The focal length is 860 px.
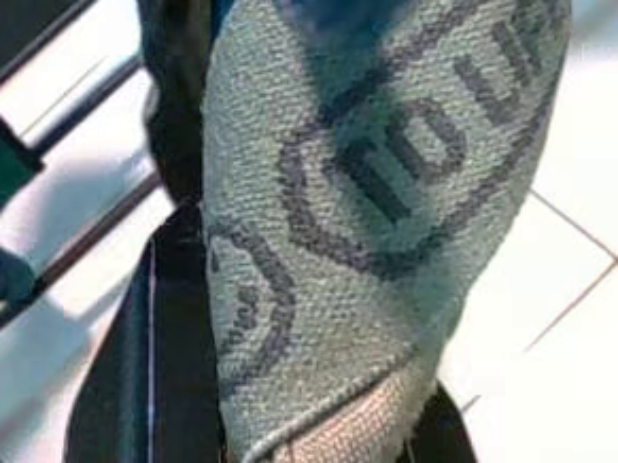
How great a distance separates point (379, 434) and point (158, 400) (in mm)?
16

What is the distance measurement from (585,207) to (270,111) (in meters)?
0.801

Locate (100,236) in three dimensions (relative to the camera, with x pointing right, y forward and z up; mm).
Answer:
(-201, 823, -6)

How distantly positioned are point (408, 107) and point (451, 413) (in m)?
0.031

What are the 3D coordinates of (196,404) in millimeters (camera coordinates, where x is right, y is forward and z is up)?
(-9, 67, -13)

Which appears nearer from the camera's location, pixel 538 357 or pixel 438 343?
pixel 438 343

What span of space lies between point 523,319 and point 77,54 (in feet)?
1.855

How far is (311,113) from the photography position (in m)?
0.062

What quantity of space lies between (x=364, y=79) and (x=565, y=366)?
30.03 inches

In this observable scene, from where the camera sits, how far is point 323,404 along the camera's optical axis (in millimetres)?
66

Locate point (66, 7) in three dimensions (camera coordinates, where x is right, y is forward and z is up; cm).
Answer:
(-31.4, 107.3, 28.9)

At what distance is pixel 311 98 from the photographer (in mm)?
62

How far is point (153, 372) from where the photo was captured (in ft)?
0.223

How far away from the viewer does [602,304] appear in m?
0.797

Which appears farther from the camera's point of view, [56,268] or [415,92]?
[56,268]

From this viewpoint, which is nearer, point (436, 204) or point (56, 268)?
point (436, 204)

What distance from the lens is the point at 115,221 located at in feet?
2.711

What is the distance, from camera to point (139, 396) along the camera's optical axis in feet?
0.218

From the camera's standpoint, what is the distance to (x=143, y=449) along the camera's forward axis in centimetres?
6.4

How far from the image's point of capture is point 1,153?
775 millimetres
